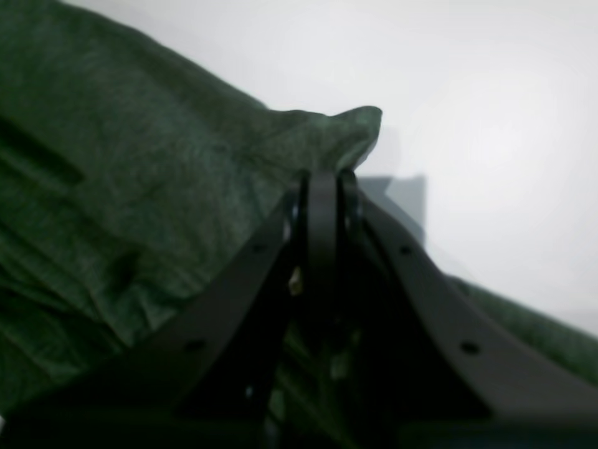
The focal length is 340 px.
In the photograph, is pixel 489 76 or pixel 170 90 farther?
pixel 170 90

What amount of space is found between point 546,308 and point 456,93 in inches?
2.90

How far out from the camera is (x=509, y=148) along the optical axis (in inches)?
3.90

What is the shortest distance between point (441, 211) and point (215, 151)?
85mm

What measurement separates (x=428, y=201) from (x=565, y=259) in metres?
0.04

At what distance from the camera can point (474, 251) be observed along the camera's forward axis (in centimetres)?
10.7

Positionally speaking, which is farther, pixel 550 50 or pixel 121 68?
pixel 121 68

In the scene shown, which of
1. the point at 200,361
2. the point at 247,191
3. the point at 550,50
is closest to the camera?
the point at 200,361

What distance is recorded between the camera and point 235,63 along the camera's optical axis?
0.13m

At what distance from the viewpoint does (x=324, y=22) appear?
117 mm

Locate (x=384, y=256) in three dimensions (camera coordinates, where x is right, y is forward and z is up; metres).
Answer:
(0.021, 0.082, -0.008)

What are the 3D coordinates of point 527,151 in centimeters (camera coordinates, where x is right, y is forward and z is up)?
(7.0, 9.7, 2.2)

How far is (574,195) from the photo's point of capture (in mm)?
94

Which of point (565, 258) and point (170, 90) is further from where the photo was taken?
point (170, 90)

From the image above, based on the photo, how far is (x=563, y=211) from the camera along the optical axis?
0.10 metres

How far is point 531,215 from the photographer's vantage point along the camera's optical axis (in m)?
0.10

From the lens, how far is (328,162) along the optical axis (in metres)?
0.12

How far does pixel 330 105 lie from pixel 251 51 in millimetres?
37

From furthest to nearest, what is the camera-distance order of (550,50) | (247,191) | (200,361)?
(247,191) → (550,50) → (200,361)

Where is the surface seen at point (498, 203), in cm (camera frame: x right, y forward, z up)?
(6.3, 10.2, 0.7)

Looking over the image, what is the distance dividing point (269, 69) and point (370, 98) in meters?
0.04

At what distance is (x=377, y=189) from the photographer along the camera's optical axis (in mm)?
117

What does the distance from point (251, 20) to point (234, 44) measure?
0.035ft
